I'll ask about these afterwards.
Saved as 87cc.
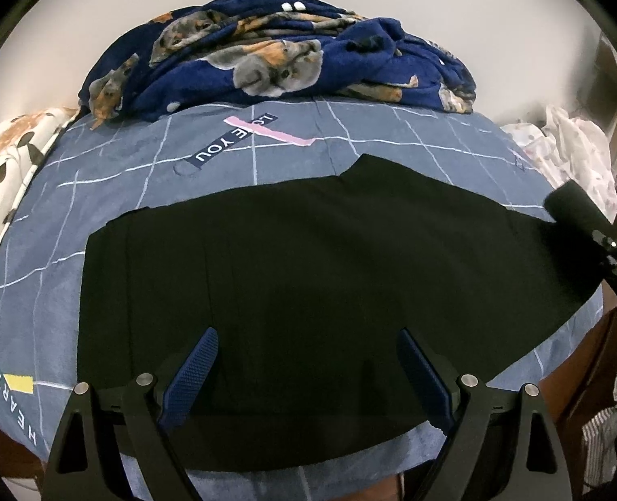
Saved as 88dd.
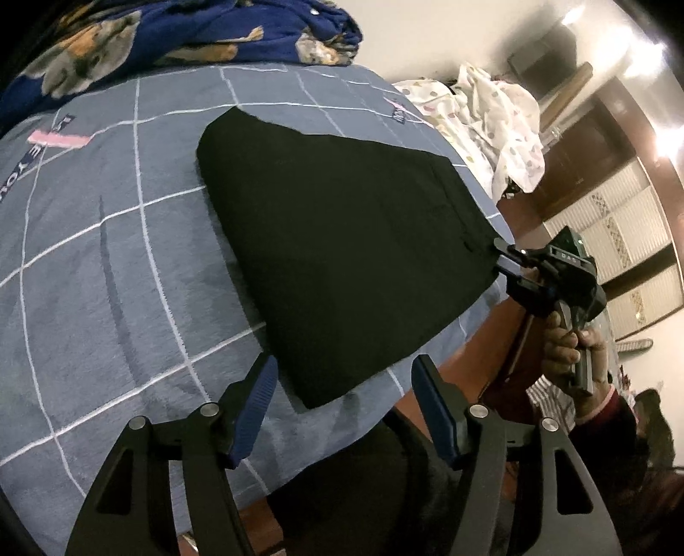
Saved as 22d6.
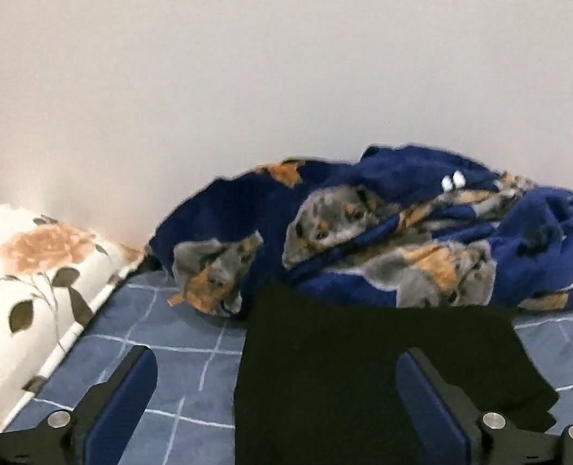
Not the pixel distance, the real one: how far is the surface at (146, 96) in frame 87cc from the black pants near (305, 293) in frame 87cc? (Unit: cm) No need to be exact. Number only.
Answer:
37
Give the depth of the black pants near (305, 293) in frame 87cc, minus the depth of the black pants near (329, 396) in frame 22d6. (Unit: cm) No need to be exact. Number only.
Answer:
-12
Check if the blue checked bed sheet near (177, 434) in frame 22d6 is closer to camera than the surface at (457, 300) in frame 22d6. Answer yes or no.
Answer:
Yes.
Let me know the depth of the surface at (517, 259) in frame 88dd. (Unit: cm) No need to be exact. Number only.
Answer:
26
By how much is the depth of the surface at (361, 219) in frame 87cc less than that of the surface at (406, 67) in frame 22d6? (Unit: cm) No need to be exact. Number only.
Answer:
27
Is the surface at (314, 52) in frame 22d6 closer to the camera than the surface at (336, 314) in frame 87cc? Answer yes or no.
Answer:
No.
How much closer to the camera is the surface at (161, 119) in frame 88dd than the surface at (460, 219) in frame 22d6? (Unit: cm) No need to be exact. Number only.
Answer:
23
